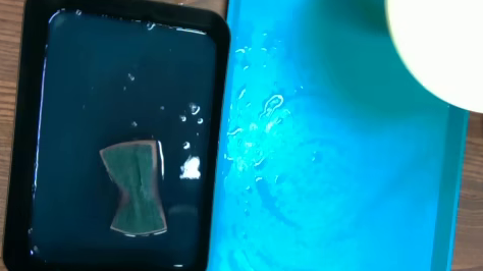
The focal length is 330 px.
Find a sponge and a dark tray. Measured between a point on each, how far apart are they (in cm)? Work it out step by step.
Sponge: at (128, 157), depth ~ 31.7 cm
Dark tray: at (112, 77), depth ~ 33.6 cm
Gap across the image ~ 8.5 cm
Depth gap = 33.6 - 31.7 = 1.9 cm
Distance = sqrt(gap across the image**2 + depth gap**2) = sqrt(8.5**2 + 1.9**2) = 8.7 cm
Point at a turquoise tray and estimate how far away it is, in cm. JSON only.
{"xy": [341, 147], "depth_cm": 38.6}
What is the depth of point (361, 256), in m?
0.394
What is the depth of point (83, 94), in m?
0.332
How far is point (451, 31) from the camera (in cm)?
26.1
